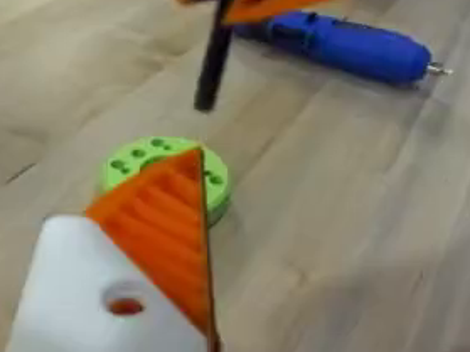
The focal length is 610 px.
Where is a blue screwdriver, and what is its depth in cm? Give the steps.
Pixel: (378, 53)
Endpoints: (255, 23), (450, 72)
Size in pixels = sqrt((450 - 255)^2 + (72 - 23)^2) = 201 px
Physical size ≈ 19.9 cm
Depth = focal length * physical size / size in pixels = 610 * 19.9 / 201 = 60.4 cm
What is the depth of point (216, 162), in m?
0.435
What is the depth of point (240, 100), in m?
0.544
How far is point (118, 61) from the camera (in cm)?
58.7
